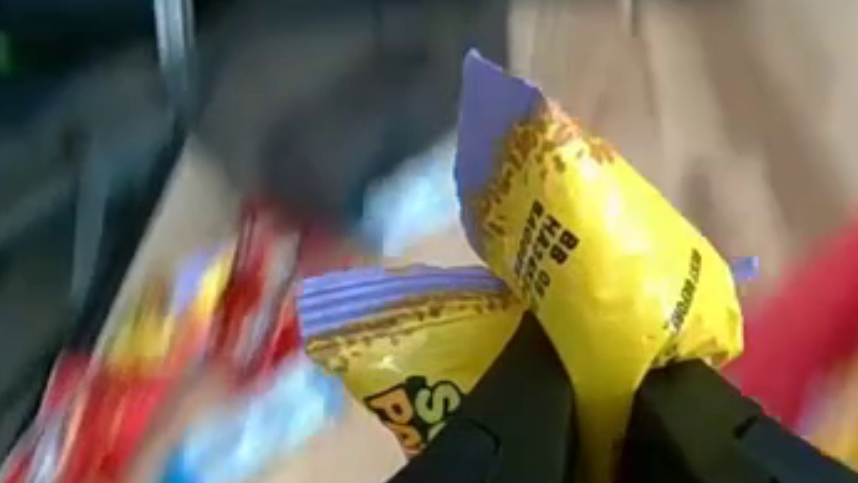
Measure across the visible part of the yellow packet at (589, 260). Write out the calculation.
Physical size ≈ 2.1 cm
Edges: (518, 293), (683, 217)
Apparent size = √((683 - 518)² + (293 - 217)²) = 182 px
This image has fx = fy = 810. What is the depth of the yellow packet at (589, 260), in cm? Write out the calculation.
Depth = focal length × physical size / apparent size = 810 × 2.1 / 182 = 9.3 cm
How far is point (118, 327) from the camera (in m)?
0.416
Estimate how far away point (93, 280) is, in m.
0.469
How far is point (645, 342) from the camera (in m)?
0.083
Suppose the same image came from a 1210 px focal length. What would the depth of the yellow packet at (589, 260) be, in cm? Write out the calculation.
Depth = focal length × physical size / apparent size = 1210 × 2.1 / 182 = 14.0 cm
